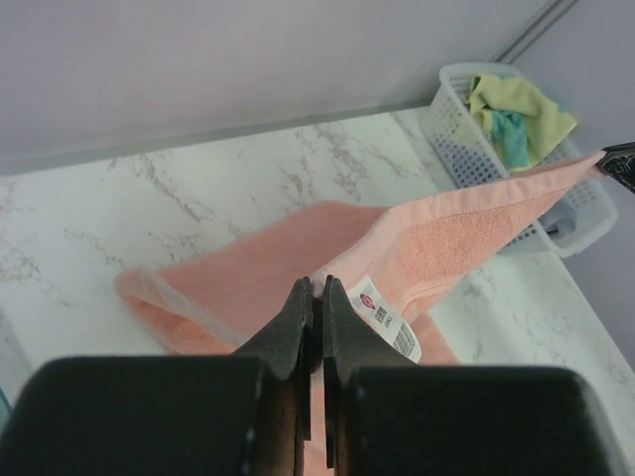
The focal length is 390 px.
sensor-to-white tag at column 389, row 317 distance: 18.9 centimetres.
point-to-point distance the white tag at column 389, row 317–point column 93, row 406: 16.7 centimetres.
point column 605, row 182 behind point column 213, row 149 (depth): 19.3 centimetres.
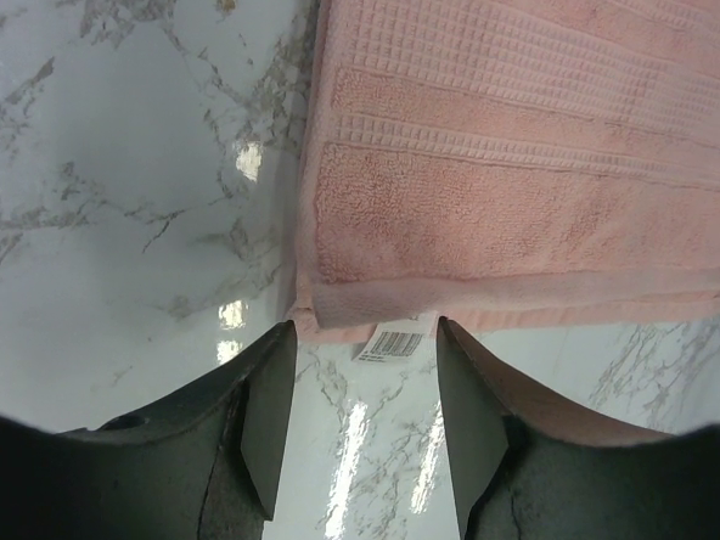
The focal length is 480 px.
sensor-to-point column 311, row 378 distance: 18.9 centimetres.
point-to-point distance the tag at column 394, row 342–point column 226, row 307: 7.1 centimetres.
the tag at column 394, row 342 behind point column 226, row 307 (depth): 3.5 centimetres.
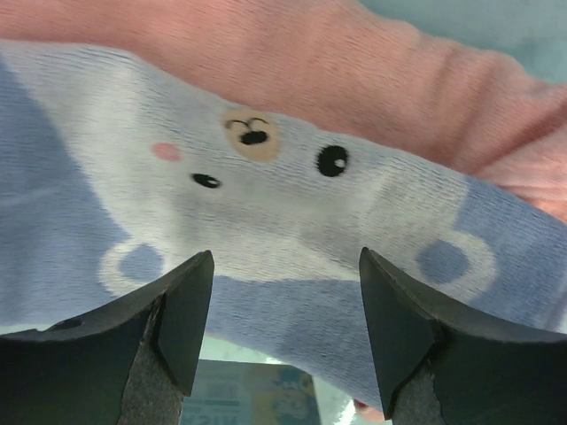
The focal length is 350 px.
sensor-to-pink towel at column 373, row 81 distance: 15.6 centimetres.
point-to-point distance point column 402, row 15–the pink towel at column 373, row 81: 4.9 centimetres.
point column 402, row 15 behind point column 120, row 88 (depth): 2.9 centimetres.
